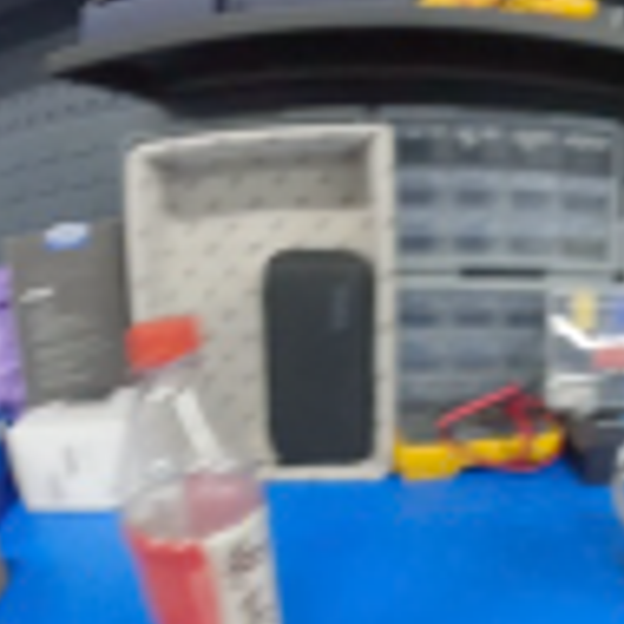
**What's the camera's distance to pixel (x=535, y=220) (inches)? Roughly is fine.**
23 inches

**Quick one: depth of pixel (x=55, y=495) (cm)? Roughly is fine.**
54 centimetres

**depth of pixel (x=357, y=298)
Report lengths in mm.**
529 millimetres

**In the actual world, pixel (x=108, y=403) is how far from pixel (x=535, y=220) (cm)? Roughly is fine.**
49 centimetres

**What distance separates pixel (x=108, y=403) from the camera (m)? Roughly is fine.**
0.57 metres

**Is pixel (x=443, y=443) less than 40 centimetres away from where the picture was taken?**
No

